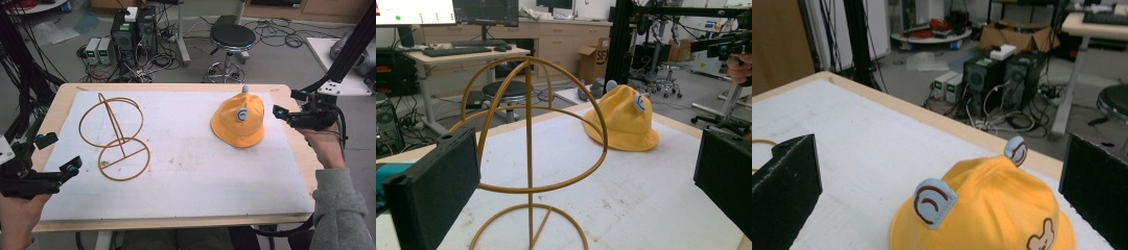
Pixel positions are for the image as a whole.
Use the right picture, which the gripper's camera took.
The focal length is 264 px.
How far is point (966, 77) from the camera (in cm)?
170.3
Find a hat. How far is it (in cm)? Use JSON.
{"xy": [982, 226], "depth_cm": 22.4}
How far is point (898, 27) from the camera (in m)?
3.092
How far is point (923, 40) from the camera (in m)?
2.846
